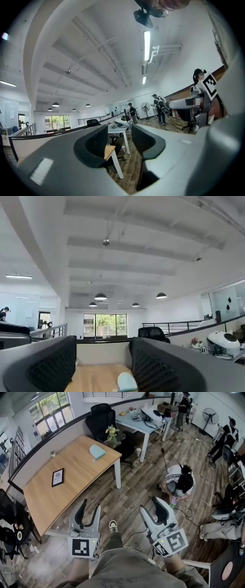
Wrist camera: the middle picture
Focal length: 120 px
Query: Is the pouch seen at (x=126, y=382) nearer to the point the photo was taken from than the point at (x=91, y=347)? Answer yes or no.
Result: Yes
Query: the camera and the point at (x=113, y=262) less than 10 m apart? Answer yes or no.
Result: Yes
Query: delta depth the point at (x=120, y=287) vs the point at (x=151, y=236) in m?
Result: 2.93 m
Query: In this picture, how far from the camera is the point at (x=16, y=309) in m?
Result: 4.24 m
Query: Check whether the distance from the camera to the point at (x=126, y=250) is below 3 m. Answer yes or no.
Result: No
Query: Tell me how far into the scene the point at (x=210, y=249) sits, measured from the camera. (in m)
Result: 4.68 m
Query: Calculate the distance from the point at (x=210, y=249) to the pouch seen at (x=126, y=382). (in m)
Result: 5.91 m
